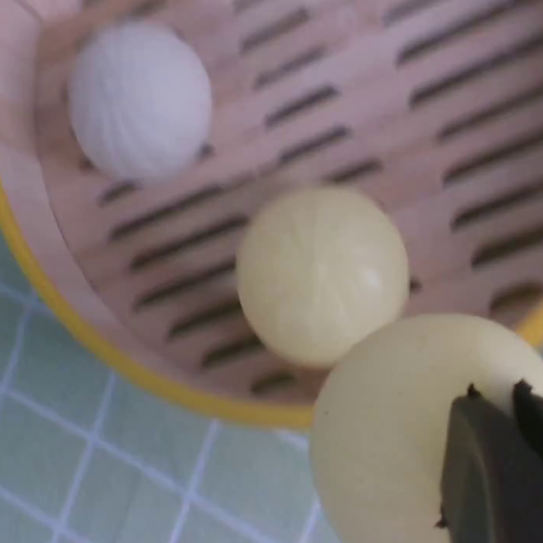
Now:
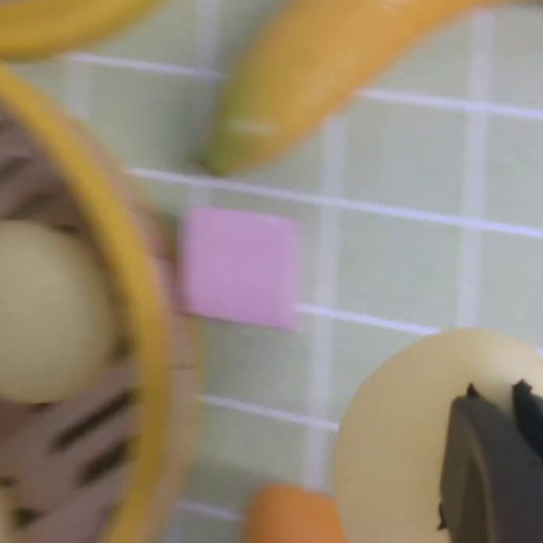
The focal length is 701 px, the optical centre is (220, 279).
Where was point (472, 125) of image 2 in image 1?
out of view
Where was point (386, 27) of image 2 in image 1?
out of view
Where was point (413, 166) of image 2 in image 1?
out of view
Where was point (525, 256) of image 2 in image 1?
out of view
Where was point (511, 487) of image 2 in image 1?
on the gripper
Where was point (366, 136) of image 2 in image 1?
out of view
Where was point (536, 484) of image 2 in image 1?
on the gripper
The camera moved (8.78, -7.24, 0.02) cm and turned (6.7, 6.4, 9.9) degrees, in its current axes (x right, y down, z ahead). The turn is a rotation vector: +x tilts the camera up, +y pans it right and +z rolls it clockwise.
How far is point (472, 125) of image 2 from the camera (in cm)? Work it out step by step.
Same point in image 1: out of view, so can't triangulate
Depth ≈ 26.0 cm
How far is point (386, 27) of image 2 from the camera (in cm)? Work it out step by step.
Same point in image 1: out of view, so can't triangulate
Depth ≈ 22.5 cm
